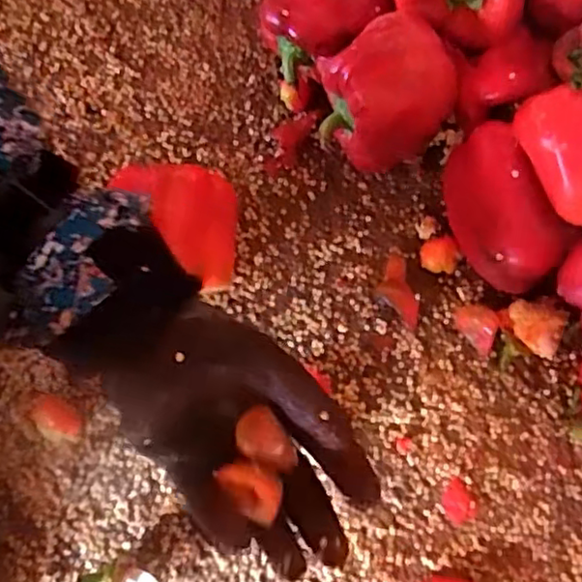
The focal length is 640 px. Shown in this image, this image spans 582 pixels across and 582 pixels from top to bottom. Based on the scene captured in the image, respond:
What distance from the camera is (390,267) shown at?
487mm

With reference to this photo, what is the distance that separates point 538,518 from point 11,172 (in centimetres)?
39.5

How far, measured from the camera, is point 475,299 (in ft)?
1.55

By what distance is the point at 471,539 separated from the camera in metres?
0.44

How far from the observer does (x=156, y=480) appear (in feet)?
1.56

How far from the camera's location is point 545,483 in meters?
0.44

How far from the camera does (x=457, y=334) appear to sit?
47.2 centimetres

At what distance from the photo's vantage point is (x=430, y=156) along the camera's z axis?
0.51 m

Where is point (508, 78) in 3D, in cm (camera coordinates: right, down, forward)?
(15.7, -15.4, 43.5)

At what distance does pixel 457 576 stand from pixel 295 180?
0.31 meters

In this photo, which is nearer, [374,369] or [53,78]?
[374,369]

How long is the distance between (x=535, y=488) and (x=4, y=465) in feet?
1.23

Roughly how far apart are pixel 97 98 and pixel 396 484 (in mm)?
393

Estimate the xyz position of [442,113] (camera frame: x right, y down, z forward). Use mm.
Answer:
(109, -127, 437)

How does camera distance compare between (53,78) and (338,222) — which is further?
(53,78)

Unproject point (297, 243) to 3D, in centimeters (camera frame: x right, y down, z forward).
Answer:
(0.7, -3.9, 50.2)

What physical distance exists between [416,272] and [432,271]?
1.3 cm

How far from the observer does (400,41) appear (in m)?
0.42

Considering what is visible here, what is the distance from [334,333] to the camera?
48.3 centimetres

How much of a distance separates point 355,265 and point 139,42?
0.905 ft

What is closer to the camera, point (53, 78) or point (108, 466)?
point (108, 466)
